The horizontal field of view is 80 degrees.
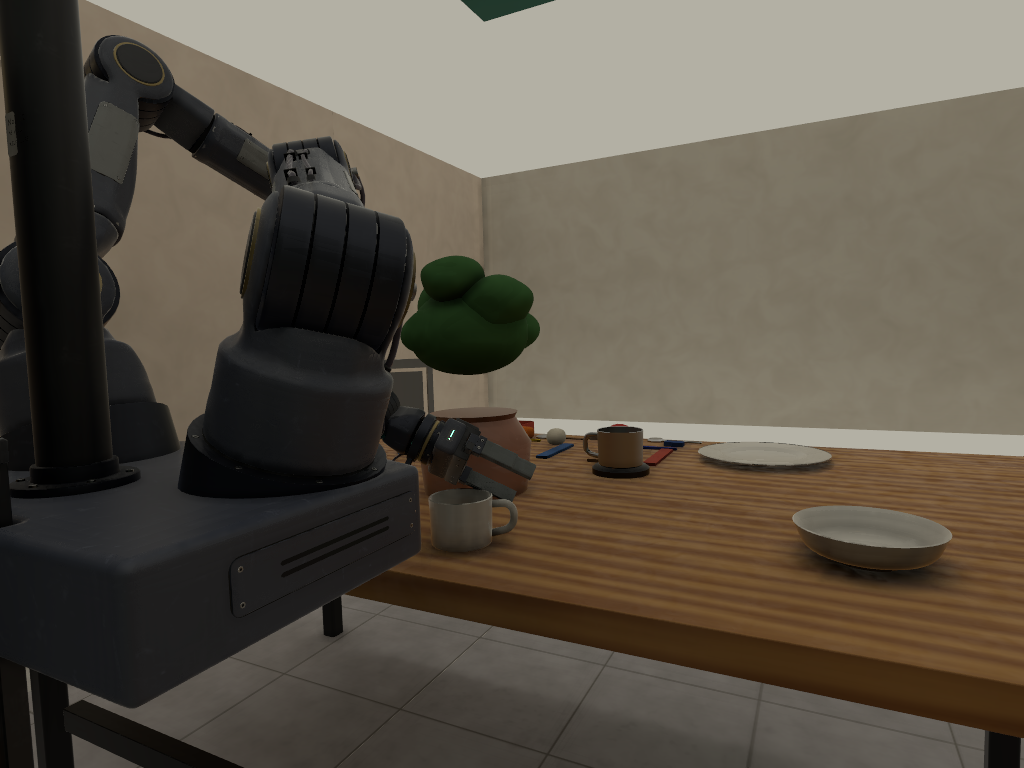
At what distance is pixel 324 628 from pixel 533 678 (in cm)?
79.3

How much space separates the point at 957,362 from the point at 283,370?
23.290 feet

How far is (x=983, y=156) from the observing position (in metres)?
5.709

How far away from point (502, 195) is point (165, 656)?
8.094 metres

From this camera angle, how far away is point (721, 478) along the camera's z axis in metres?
1.209

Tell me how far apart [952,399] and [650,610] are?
22.198 feet

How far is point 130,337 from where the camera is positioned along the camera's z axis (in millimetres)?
3999

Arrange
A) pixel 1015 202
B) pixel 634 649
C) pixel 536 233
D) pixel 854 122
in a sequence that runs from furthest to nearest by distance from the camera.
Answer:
pixel 536 233, pixel 854 122, pixel 1015 202, pixel 634 649

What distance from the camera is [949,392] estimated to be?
235.01 inches

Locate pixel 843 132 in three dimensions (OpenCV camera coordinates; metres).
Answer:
(3.379, -2.564, 6.202)

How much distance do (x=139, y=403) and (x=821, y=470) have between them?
120.9 centimetres

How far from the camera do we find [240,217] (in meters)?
4.751

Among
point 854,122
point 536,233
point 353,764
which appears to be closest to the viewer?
point 353,764

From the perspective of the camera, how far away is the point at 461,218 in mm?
7669

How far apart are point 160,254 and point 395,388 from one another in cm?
216.5

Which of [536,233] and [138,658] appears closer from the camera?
[138,658]

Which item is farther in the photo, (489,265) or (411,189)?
(489,265)

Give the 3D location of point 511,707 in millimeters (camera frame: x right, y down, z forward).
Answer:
(-1, 905, 1702)

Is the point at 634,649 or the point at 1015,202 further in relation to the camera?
the point at 1015,202

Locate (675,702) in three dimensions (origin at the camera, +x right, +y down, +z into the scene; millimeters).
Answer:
(458, 891, 1703)

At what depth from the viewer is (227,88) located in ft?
15.223

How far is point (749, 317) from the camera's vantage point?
6740mm

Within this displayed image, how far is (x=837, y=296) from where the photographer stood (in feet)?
20.799
